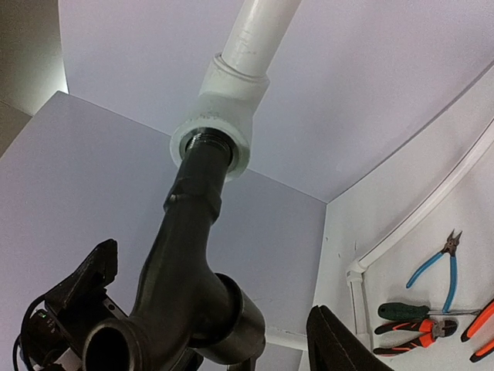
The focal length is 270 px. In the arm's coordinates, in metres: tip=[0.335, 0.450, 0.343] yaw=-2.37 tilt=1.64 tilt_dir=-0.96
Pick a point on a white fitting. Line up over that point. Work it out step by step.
White fitting: at (263, 21)
Going straight down, the gripper lands: right of the image
Gap right in the image ≈ 0.113 m (measured parallel to the ground, though from here the point appears left of the landing spot)
Gap up in the image ≈ 0.043 m
Image right, in the arm's axes = (cos(yaw), sin(yaw)) = (cos(-2.37), sin(-2.37)) = (-0.717, -0.697)
Image up, in the arm's axes = (-sin(yaw), cos(yaw)) = (0.697, -0.717)
Move = gap right * image right + gap up * image up = 0.113 * (-0.717, -0.697) + 0.043 * (0.697, -0.717) = (-0.051, -0.110) m
Target = tip + move = (0.335, 0.450) + (-0.051, -0.110) = (0.284, 0.340) m
Length of the move = sqrt((-0.051)^2 + (-0.110)^2) = 0.121 m
Lined up before the move (within 0.02 m)? 0.121 >= 0.02, so no
